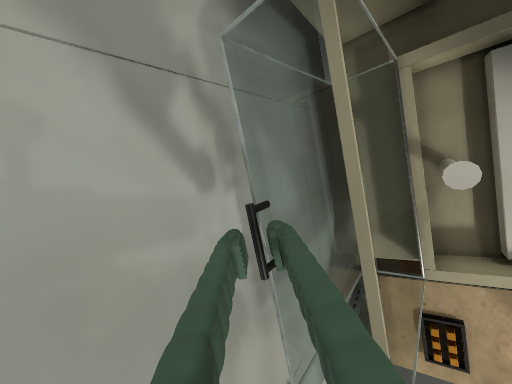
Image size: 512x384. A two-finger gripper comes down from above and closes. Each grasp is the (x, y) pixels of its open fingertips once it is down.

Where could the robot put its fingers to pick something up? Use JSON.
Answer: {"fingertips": [[439, 186], [479, 158]]}

